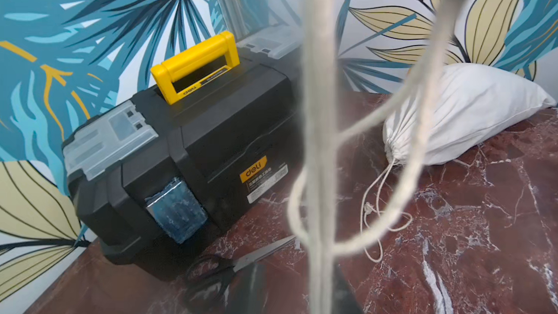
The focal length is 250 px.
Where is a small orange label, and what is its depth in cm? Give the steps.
Position in the image: (259, 165)
Endpoints: (240, 179), (267, 159)
Span in pixels = sqrt((267 - 240)^2 + (179 - 159)^2) = 34 px
Real span ≈ 4.9 cm
Distance = focal length * real span / span in pixels = 250 * 4.9 / 34 = 36.0 cm
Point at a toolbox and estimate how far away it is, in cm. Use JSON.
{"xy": [172, 163], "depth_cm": 29.5}
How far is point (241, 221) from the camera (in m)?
0.408
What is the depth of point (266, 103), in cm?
36.0
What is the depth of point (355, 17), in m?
0.558
